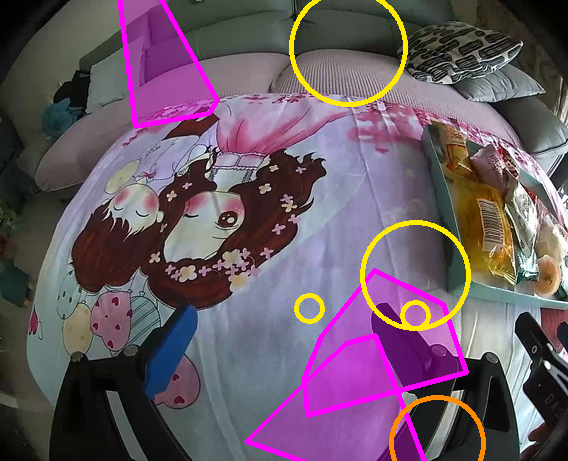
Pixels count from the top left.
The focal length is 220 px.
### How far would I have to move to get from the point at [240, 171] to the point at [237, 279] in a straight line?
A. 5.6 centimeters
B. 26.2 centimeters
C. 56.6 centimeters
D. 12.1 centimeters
D. 12.1 centimeters

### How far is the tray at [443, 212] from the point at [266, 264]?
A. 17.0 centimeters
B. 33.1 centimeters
A. 17.0 centimeters

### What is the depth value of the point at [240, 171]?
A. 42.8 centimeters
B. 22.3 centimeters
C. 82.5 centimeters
B. 22.3 centimeters

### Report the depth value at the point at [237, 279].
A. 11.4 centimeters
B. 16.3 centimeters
B. 16.3 centimeters

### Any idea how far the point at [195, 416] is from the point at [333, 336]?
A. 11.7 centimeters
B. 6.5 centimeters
A. 11.7 centimeters

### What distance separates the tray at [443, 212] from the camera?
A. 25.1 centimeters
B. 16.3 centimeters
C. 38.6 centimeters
B. 16.3 centimeters

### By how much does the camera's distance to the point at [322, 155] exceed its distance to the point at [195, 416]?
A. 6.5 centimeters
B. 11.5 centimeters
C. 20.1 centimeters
B. 11.5 centimeters

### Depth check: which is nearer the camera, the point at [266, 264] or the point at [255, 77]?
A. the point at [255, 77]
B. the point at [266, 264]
B. the point at [266, 264]

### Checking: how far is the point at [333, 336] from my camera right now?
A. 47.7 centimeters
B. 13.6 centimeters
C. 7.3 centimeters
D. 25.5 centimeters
B. 13.6 centimeters

